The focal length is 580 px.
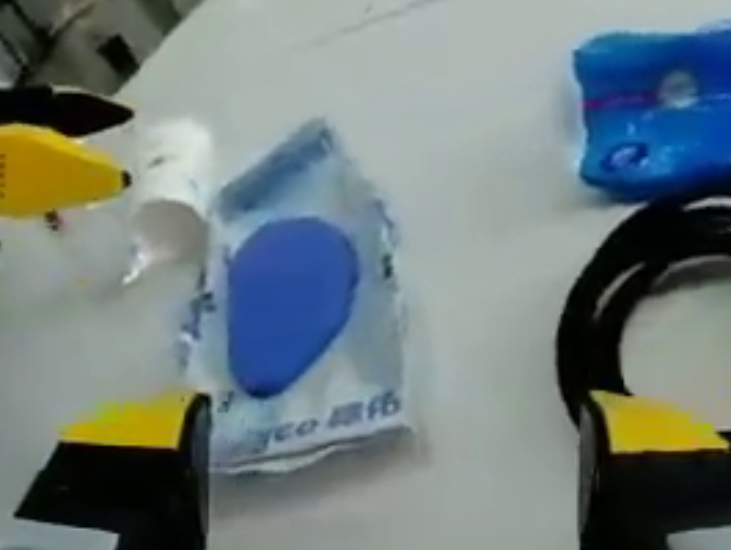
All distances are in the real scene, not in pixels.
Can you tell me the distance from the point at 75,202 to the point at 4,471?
0.968 ft

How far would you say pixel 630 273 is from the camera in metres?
0.195

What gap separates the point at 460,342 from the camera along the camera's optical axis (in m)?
0.228

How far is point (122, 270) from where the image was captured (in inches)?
15.62

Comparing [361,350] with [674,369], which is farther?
[361,350]

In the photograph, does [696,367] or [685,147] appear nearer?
[696,367]

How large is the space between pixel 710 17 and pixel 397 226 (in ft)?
0.687

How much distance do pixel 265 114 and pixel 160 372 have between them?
24.6 centimetres

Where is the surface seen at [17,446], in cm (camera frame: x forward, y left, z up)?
(34.5, 24.1, -13.4)

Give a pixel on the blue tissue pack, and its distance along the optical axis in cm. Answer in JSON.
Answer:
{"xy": [718, 97], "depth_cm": 20.9}

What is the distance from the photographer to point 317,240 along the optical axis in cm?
29.9

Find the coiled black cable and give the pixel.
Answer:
[718,303]

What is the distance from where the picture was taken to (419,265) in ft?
0.873

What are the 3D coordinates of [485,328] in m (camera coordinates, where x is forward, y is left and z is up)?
(0.225, -0.046, -0.022)

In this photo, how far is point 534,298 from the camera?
0.221m

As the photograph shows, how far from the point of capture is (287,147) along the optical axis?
1.125 ft

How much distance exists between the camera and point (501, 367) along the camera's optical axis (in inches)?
8.31

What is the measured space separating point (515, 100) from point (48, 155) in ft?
0.797

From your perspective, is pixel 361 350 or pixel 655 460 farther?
pixel 361 350
